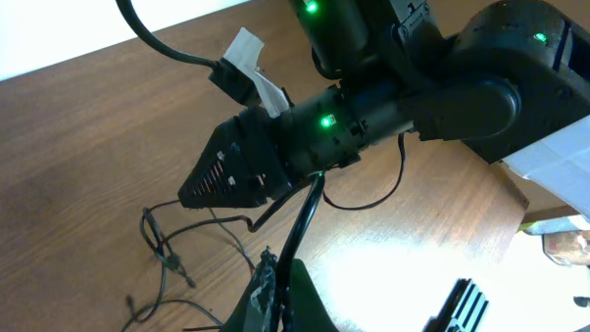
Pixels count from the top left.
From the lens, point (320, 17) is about 19 cm away.
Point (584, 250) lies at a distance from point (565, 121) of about 267 cm.
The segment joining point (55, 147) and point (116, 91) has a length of 12 cm.
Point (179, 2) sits 56 cm from the camera.
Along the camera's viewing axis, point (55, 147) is 44 cm out.
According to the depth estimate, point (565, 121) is 16 cm from the camera.
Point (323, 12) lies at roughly 19 cm from the camera.
